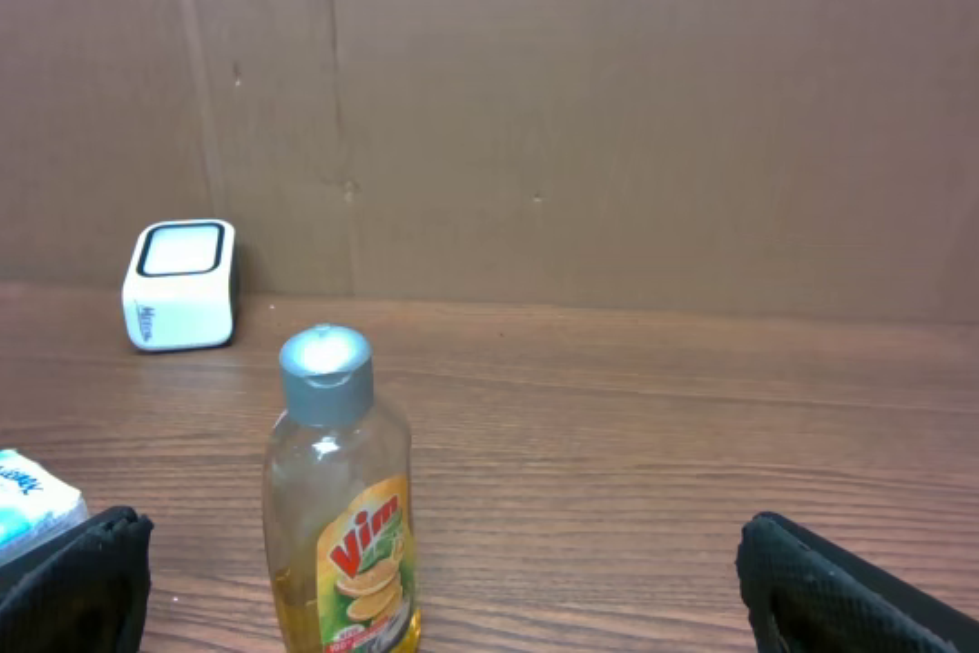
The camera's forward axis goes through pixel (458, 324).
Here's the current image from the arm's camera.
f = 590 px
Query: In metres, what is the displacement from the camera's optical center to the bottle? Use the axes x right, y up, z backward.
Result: [-0.042, -0.062, -0.206]
